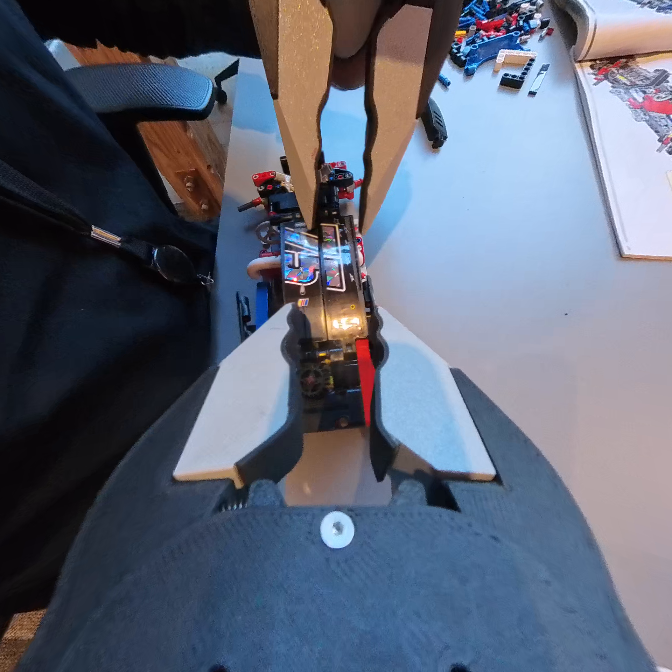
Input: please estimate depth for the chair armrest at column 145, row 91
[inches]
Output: 13.9 inches
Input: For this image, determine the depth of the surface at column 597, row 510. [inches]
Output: 6.8 inches
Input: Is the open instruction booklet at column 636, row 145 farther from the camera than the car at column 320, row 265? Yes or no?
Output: Yes
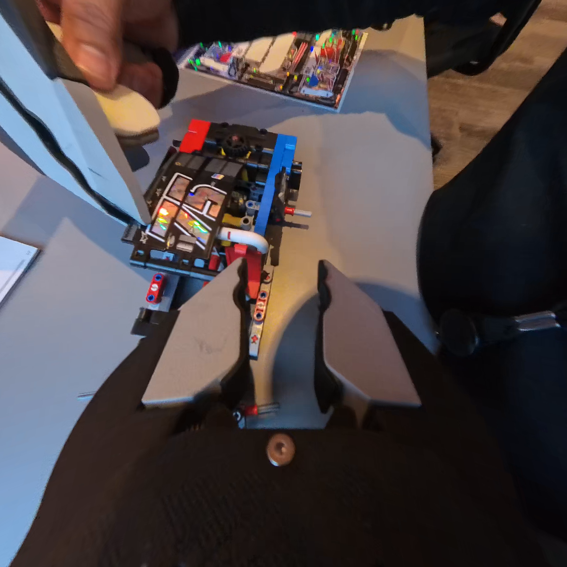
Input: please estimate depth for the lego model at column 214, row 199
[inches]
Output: 5.8 inches
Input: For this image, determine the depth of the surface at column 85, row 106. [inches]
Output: 4.2 inches
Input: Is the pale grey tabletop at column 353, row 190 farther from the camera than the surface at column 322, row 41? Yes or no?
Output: No
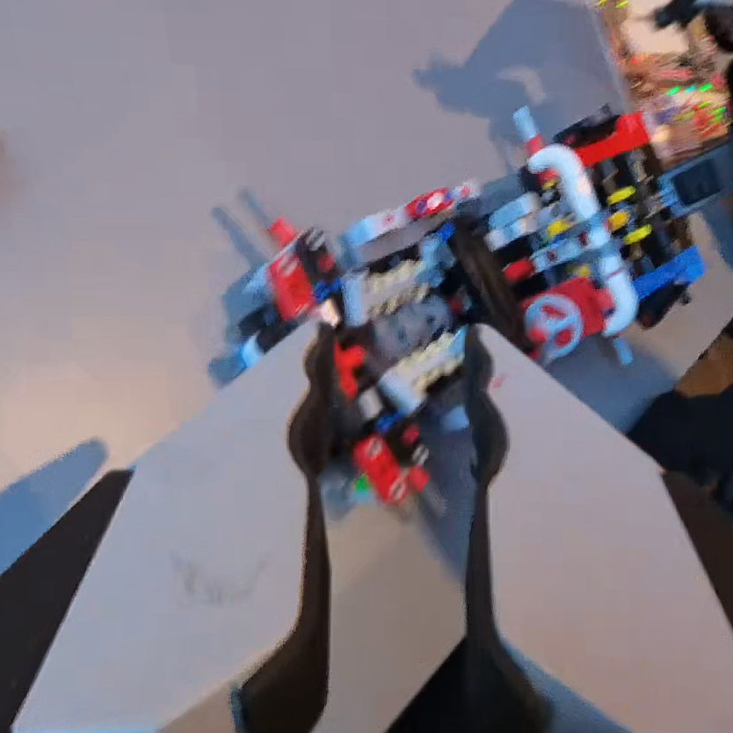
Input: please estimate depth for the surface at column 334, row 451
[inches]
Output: 9.4 inches
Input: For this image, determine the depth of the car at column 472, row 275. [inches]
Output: 9.5 inches
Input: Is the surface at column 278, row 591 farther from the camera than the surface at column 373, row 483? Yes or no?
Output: No
